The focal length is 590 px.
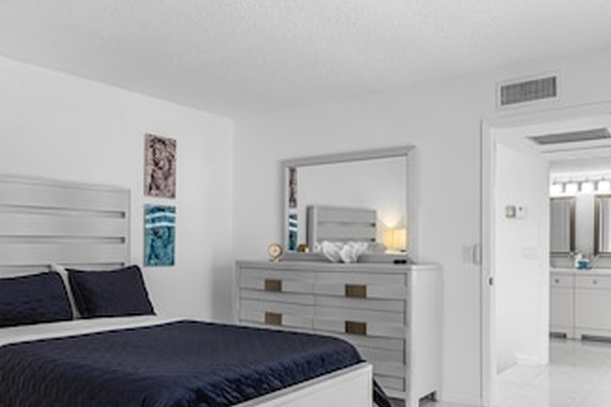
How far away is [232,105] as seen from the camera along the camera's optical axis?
539cm

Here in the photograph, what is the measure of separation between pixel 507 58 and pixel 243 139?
8.24 ft

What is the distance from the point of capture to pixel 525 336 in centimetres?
632

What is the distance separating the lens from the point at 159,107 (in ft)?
16.8

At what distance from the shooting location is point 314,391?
281 centimetres

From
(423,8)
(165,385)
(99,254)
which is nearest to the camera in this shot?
(165,385)

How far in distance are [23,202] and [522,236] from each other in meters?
4.84

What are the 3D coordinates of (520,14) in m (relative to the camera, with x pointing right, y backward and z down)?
(1.17, -3.57, -1.04)

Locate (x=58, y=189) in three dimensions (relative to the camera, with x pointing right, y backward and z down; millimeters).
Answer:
(-1777, -4083, -102)

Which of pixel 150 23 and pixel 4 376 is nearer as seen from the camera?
pixel 4 376

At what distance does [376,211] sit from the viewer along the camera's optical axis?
16.4 feet

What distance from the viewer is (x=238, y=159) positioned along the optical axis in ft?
19.3

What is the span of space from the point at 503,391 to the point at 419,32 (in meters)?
2.95

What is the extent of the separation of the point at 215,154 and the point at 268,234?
3.07 ft

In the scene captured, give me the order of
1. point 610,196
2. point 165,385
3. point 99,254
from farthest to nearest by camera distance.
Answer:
point 610,196, point 99,254, point 165,385

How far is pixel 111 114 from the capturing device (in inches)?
183

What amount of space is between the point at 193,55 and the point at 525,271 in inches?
167

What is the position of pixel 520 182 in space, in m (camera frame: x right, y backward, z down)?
(2.13, -6.41, -0.20)

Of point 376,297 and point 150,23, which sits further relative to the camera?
point 376,297

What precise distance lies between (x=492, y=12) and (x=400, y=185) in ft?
5.55

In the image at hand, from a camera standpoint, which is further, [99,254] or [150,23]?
[99,254]

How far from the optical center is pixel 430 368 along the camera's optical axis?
176 inches

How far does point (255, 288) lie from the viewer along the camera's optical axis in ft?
16.6
